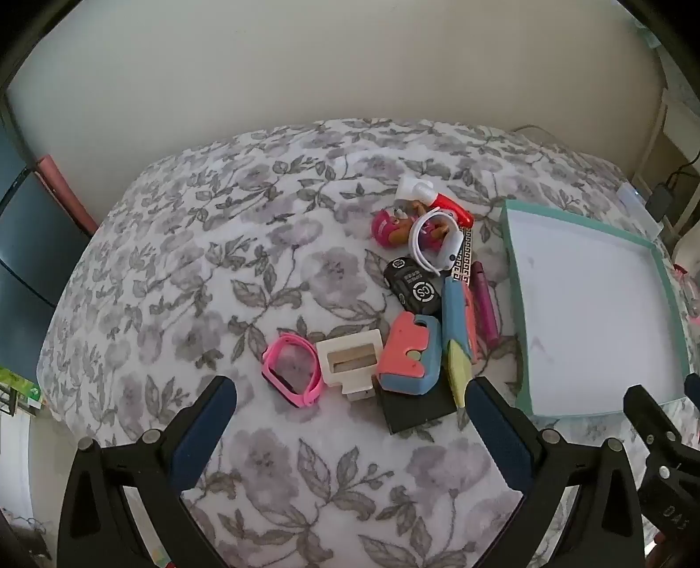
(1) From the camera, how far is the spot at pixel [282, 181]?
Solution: I'd say 389 millimetres.
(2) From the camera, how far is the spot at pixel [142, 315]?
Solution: I'd say 292 millimetres.
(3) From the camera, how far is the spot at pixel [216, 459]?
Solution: I'd say 188 millimetres.
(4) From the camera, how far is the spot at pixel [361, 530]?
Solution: I'd say 146 millimetres.
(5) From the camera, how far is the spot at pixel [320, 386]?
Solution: I'd say 208 millimetres.
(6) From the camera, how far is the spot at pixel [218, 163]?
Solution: I'd say 476 millimetres.
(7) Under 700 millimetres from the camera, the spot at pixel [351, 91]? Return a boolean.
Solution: True
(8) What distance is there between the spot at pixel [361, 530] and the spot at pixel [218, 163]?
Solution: I'd say 621 millimetres.
